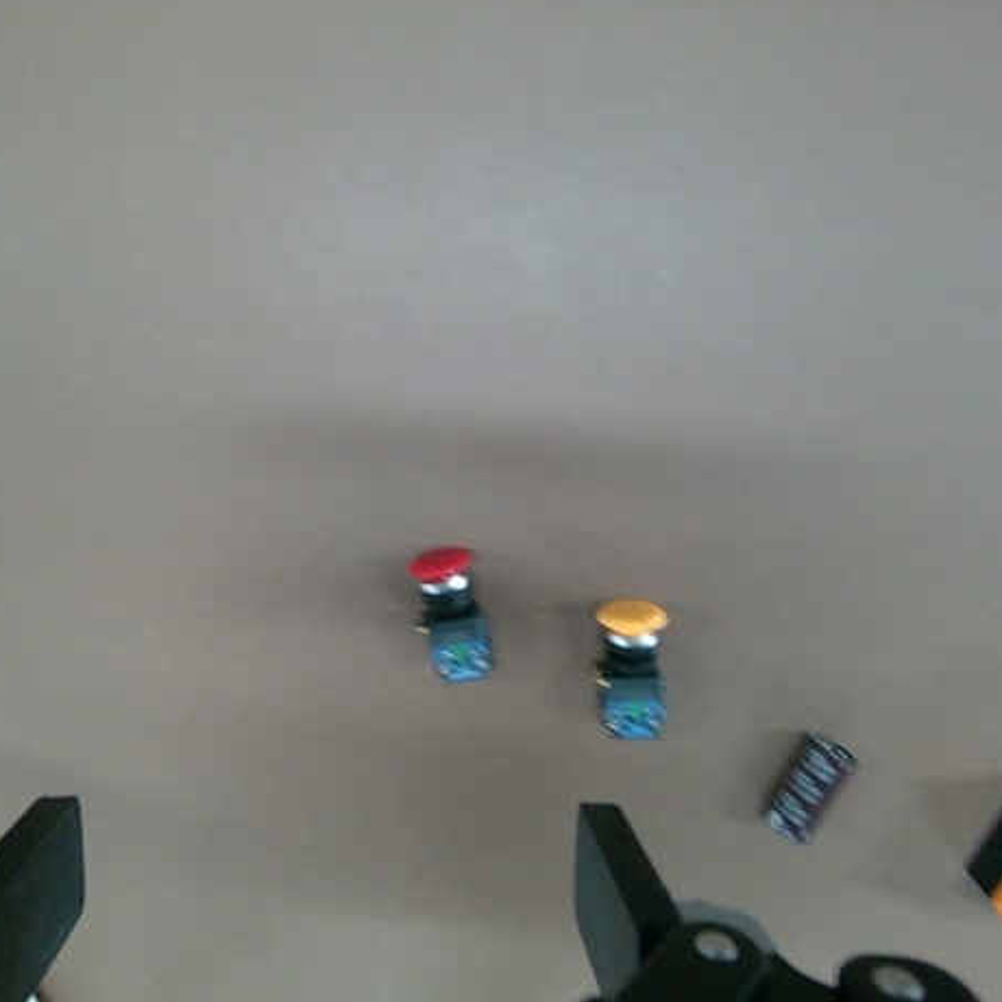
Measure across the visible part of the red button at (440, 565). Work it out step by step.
Actual size ≈ 3.6 cm
Endpoints: (410, 565), (469, 565)
Size in the image = 469 - 410 = 59 px
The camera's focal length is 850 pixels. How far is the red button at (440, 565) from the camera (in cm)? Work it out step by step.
Depth = focal length · actual size / size in the image = 850 · 3.6 / 59 = 51.9 cm
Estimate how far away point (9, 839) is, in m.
0.13
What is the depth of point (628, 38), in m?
0.45
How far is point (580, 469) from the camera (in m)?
0.51
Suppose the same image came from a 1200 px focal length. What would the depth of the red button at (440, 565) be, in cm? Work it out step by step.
Depth = focal length · actual size / size in the image = 1200 · 3.6 / 59 = 73.2 cm
